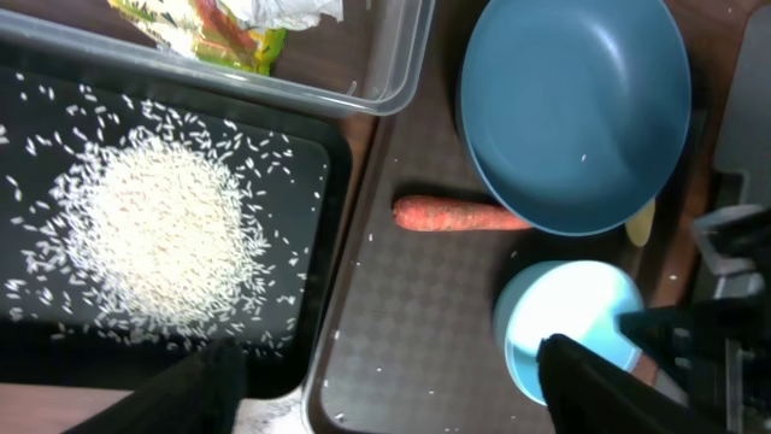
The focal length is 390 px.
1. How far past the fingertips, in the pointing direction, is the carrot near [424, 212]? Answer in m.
0.189 meters
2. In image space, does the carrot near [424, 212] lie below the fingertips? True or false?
false
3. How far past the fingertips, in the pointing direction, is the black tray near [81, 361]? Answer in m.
0.114 meters
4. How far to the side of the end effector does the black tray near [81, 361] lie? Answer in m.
0.200 meters to the left
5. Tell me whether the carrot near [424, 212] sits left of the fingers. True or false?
false
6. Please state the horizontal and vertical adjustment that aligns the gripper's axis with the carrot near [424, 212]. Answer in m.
0.027 meters to the right and 0.051 meters down
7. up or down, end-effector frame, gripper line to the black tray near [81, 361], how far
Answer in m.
0.123 meters down
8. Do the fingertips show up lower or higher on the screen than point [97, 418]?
higher
